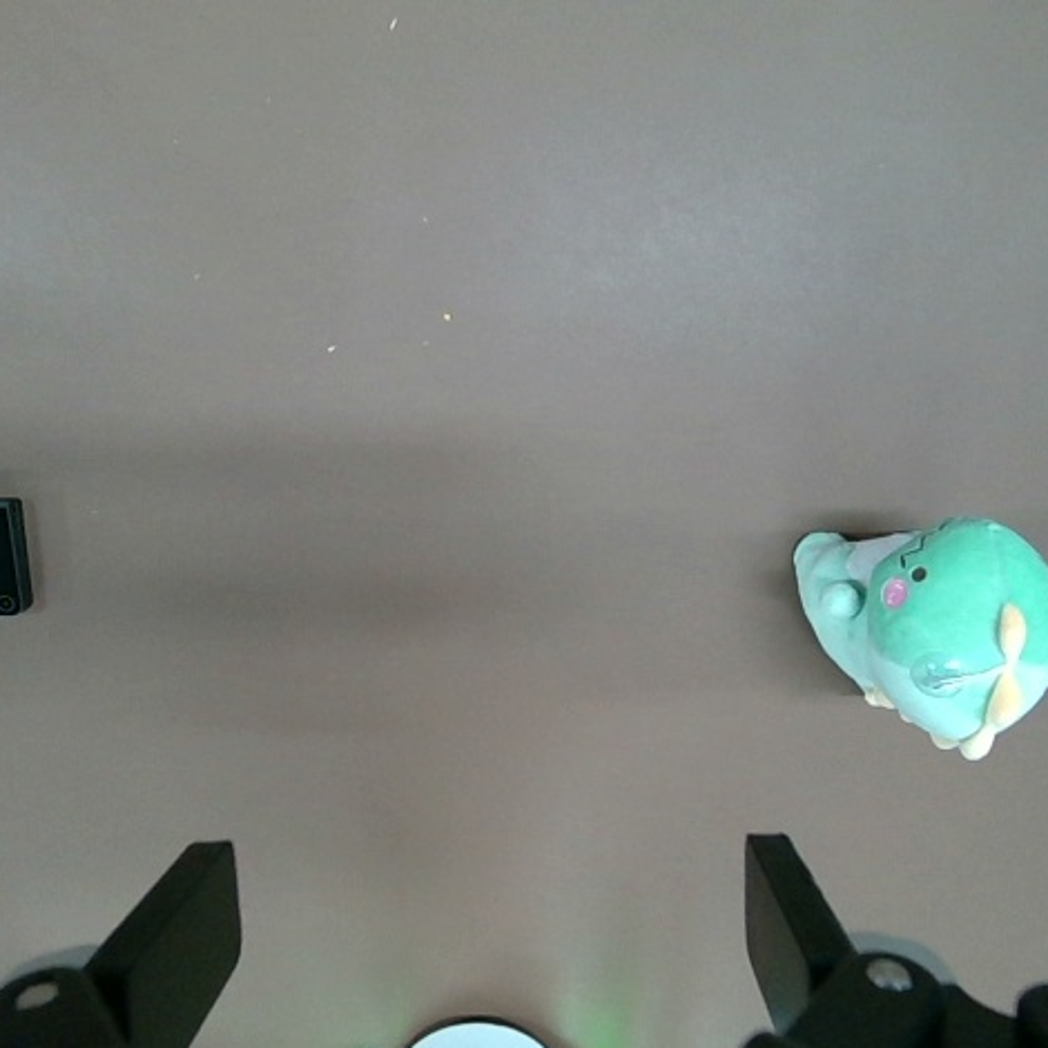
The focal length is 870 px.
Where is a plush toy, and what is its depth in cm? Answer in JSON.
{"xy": [942, 618], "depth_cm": 45.5}
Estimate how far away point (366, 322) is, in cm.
57.6
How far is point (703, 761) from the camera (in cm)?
65.4
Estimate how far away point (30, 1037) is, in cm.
9.6
